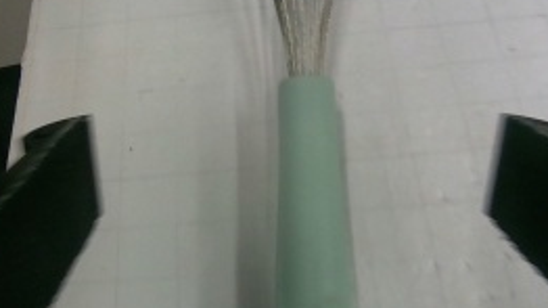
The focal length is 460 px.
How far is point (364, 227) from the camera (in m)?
0.171
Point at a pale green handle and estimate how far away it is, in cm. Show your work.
Position in the image: (316, 265)
Endpoints: (279, 223), (348, 223)
Size in pixels = 348 - 279 = 69 px
Real size ≈ 2.3 cm
Distance from the camera = focal length · real size / size in pixels = 460 · 2.3 / 69 = 15.3 cm
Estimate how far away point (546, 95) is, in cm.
18.5
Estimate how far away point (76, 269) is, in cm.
17.4
